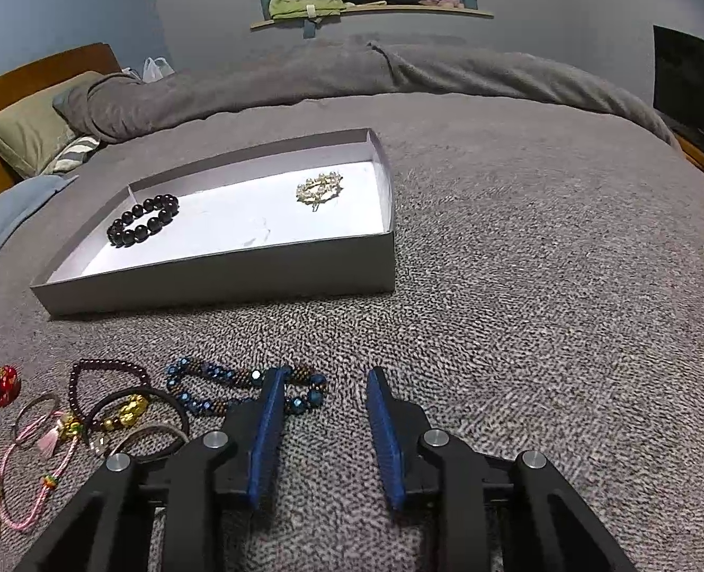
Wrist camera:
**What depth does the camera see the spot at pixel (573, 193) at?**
approximately 0.233 m

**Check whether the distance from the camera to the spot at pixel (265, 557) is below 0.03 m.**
no

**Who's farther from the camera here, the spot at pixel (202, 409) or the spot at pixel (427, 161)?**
the spot at pixel (427, 161)

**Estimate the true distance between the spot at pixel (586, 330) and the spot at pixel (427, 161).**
approximately 0.228 m

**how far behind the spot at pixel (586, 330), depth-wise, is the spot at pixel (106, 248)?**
approximately 0.144 m

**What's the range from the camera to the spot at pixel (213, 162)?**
approximately 0.309 m

